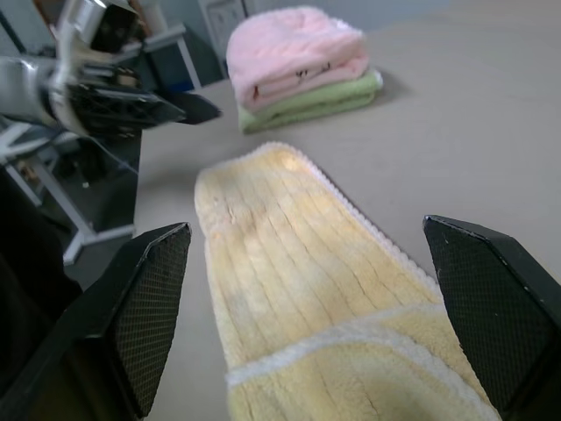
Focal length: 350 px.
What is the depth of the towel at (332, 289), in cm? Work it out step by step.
True size ≈ 13.1 cm
Edges: (214, 309), (425, 275)
Size in the image = sqrt((425 - 214)^2 + (309 - 275)^2) = 214 px
Depth = focal length * true size / size in the image = 350 * 13.1 / 214 = 21.4 cm
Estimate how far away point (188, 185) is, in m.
0.376
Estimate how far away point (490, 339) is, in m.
0.071
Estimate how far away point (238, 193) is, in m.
0.308
